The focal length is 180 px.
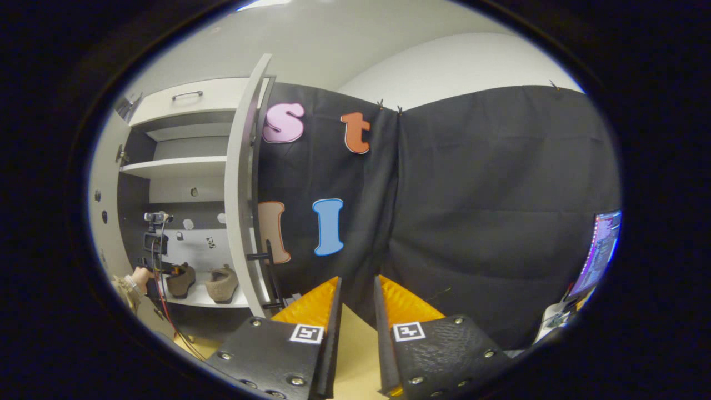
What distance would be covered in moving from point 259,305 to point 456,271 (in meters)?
0.81

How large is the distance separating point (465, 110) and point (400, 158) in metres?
0.51

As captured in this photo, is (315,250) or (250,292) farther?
(315,250)

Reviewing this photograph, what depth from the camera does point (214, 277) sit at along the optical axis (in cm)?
39.4

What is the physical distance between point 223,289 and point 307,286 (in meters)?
0.50

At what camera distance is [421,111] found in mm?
921

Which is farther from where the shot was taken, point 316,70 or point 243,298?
point 316,70

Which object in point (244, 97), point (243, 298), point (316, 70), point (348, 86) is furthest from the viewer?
point (348, 86)

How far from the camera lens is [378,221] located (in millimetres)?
973

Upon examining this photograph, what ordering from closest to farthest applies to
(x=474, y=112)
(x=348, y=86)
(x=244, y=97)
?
(x=244, y=97) → (x=474, y=112) → (x=348, y=86)

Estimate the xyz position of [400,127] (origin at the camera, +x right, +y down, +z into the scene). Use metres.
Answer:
(0.281, -0.563, 1.038)

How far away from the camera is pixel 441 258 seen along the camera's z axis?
762mm

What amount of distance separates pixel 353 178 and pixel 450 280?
75.0 centimetres

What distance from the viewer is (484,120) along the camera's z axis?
0.62 metres

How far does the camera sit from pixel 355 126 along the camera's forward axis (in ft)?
2.88

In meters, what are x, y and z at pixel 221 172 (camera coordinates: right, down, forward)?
(-0.471, -0.126, 0.487)

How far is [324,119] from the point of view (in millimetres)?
779

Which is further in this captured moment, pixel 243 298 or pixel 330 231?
pixel 330 231

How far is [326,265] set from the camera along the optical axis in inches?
33.26

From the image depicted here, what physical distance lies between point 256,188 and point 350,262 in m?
0.69

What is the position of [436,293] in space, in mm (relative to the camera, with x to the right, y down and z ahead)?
(409, 514, 746)

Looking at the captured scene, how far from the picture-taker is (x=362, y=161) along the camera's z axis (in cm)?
91.2

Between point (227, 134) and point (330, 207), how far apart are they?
59.2cm
